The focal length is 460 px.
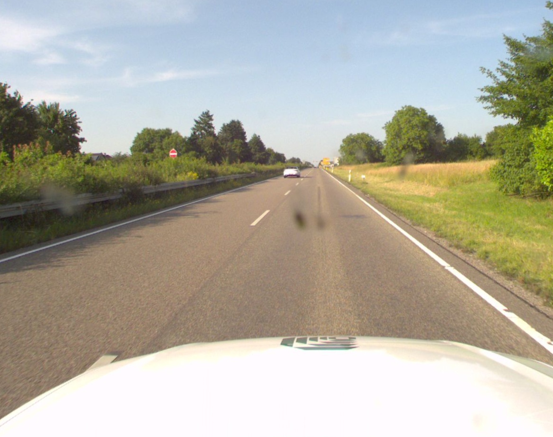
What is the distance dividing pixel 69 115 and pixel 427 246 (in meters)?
46.6

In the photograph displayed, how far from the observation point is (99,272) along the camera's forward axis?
7084 mm

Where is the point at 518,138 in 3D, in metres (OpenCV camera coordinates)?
(8.65, -2.80, 15.55)

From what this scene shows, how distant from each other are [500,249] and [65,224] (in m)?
10.1

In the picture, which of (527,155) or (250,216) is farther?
(527,155)

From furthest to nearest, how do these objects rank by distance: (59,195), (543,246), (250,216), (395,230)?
(250,216)
(59,195)
(395,230)
(543,246)

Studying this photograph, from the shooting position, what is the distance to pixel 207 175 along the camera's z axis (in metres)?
26.0

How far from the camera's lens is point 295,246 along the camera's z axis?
884cm

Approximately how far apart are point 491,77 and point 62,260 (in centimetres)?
1572

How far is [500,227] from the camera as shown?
10.2 metres

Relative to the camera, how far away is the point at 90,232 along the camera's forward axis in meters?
11.6

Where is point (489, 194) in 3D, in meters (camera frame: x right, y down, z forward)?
(8.44, -0.95, 17.59)

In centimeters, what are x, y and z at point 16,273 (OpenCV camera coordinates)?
(-381, 75, 730)

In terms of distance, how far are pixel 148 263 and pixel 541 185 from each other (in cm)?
1246

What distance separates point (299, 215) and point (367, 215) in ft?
6.81

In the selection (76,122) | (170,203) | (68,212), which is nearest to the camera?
(68,212)

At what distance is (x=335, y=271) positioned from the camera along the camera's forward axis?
678 cm

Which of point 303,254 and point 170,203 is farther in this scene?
point 170,203

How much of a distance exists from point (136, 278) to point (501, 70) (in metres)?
15.8

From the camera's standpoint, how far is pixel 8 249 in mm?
9144

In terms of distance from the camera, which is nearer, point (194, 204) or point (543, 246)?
point (543, 246)

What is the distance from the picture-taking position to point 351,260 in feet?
24.5

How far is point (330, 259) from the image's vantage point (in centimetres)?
756
